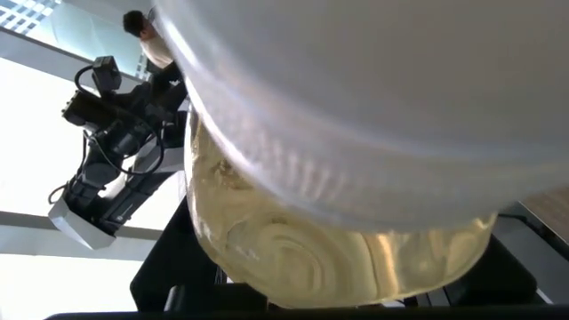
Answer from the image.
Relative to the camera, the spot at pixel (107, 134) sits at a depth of 50.3 cm.
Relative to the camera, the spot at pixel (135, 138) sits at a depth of 51.4 cm.
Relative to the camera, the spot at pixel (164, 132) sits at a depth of 52.7 cm.
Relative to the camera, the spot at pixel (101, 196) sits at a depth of 55.7 cm.
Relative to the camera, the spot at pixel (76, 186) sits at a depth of 53.9 cm.
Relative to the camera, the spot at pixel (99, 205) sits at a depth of 55.7 cm.
